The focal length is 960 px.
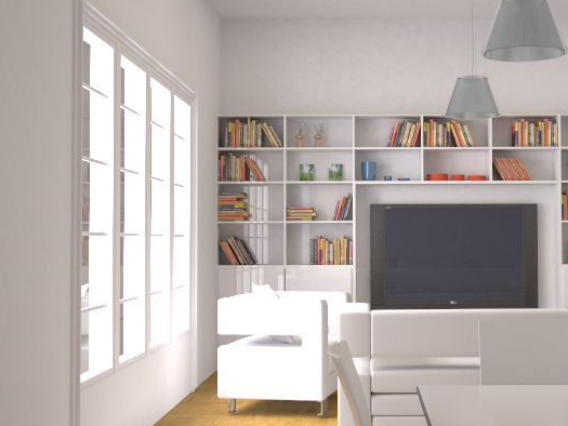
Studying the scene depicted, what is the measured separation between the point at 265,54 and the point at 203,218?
2.04 meters

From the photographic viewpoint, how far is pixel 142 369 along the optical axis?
6.35 m

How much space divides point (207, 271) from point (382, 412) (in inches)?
147

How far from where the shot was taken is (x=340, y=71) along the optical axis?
971cm

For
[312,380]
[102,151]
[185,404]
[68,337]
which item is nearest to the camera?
[68,337]

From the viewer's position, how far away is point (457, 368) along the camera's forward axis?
5.44m

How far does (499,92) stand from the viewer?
956cm

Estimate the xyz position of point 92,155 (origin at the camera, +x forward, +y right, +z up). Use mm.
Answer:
(5402, -1049, 319)

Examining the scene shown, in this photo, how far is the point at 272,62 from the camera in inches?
384

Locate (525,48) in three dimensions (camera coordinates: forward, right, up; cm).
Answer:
(523, 134, 92)

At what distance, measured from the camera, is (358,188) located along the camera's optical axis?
9.57 meters

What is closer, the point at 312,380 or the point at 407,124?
the point at 312,380

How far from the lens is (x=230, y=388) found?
692cm

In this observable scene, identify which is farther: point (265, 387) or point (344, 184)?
point (344, 184)

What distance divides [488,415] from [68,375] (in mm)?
2558

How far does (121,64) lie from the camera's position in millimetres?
6038

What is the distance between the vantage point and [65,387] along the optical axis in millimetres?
4761

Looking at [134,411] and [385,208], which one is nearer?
[134,411]

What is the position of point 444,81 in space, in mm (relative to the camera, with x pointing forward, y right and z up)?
(9610, 1621, 1332)

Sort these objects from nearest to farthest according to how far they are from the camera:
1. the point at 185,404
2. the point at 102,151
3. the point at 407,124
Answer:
the point at 102,151, the point at 185,404, the point at 407,124

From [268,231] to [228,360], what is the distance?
2.84 meters

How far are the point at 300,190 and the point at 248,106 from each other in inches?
40.0

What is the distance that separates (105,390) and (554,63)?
605cm
